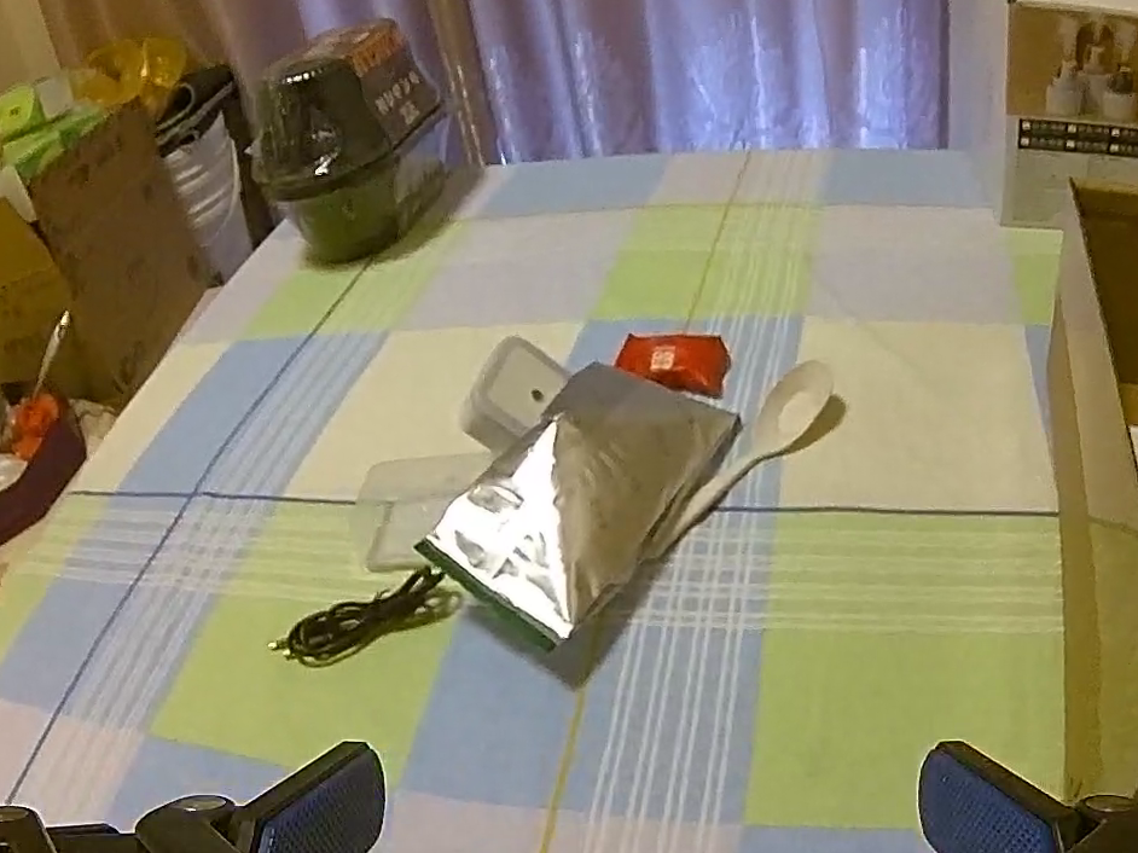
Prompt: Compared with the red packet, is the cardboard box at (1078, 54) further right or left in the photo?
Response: Right

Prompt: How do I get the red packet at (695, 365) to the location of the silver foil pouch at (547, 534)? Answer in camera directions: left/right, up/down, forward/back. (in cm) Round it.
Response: 7 centimetres to the left; 10 centimetres down; 13 centimetres back

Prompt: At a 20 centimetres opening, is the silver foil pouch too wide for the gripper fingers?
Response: No

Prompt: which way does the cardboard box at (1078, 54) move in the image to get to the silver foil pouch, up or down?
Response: Down

